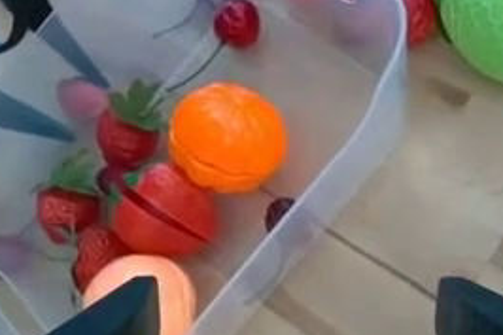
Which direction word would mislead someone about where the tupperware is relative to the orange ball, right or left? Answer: left
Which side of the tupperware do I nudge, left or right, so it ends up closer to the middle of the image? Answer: right
